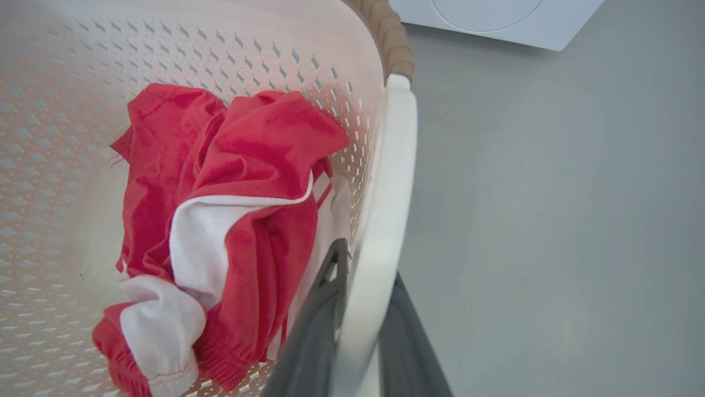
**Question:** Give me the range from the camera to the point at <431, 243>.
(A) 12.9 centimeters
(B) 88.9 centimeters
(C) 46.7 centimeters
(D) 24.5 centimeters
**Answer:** (D) 24.5 centimeters

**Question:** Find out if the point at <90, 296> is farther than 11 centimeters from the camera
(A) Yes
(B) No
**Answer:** (A) Yes

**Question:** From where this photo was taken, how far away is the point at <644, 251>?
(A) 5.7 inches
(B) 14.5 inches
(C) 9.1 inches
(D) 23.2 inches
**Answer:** (C) 9.1 inches

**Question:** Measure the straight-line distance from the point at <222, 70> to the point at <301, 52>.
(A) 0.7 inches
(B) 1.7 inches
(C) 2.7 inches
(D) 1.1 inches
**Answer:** (C) 2.7 inches

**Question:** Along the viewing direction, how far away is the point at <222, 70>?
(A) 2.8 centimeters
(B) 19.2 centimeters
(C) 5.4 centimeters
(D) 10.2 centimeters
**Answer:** (B) 19.2 centimeters

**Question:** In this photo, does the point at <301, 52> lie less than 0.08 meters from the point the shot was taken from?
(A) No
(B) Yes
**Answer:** (A) No

